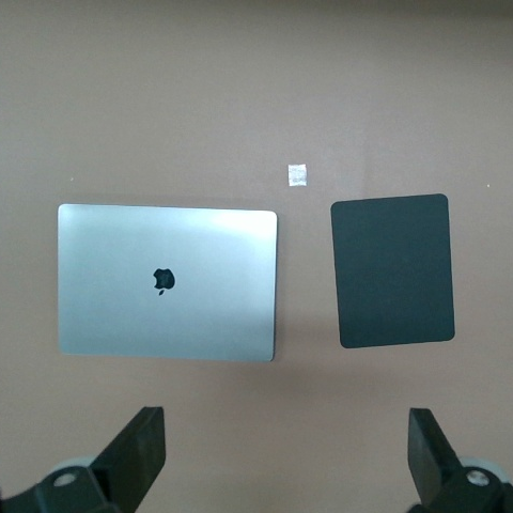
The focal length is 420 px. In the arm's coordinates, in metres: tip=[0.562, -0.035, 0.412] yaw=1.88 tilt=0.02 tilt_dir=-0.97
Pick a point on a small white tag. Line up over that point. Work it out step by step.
Small white tag: pixel (296, 170)
Where the gripper would land: (311, 277)
Offset right in the image ≈ -0.019 m
Offset up in the image ≈ 0.149 m
Image right, in the arm's axes = (cos(yaw), sin(yaw)) = (cos(1.88), sin(1.88)) = (-0.304, 0.953)
Image up, in the arm's axes = (-sin(yaw), cos(yaw)) = (-0.953, -0.304)
Move = offset right * image right + offset up * image up = -0.019 * (-0.304, 0.953) + 0.149 * (-0.953, -0.304) = (-0.136, -0.063) m
New position = tip + move = (0.562, -0.035) + (-0.136, -0.063) = (0.426, -0.098) m
Length of the move = sqrt((-0.136)^2 + (-0.063)^2) = 0.150 m
Lined up before moving (within 0.02 m)? 0.150 >= 0.02, so no
